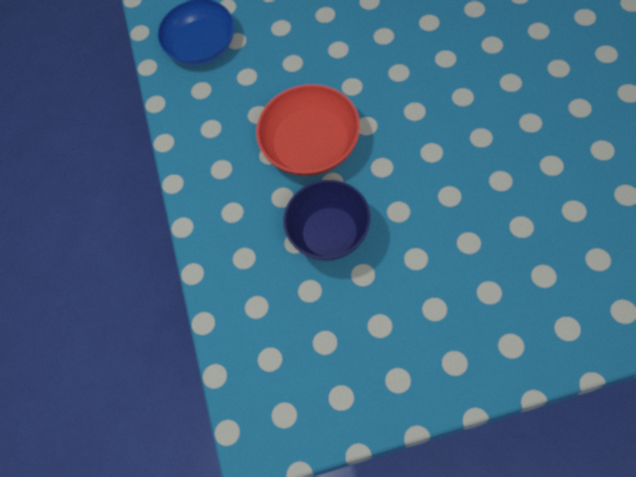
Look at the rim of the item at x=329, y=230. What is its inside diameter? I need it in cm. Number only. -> 8
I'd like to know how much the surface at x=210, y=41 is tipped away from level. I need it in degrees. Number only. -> 0
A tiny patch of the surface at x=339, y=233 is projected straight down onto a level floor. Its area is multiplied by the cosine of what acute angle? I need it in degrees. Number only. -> 0
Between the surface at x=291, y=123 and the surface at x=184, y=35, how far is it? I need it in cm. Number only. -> 19
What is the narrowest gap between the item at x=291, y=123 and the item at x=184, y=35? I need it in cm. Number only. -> 10
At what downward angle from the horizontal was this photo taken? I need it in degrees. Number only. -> 65
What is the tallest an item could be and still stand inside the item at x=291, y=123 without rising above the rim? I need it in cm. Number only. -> 2
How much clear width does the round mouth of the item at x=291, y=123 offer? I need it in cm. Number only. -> 10
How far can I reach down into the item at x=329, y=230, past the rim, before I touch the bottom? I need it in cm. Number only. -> 3
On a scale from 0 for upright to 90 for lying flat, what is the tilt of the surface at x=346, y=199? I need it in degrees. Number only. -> 24
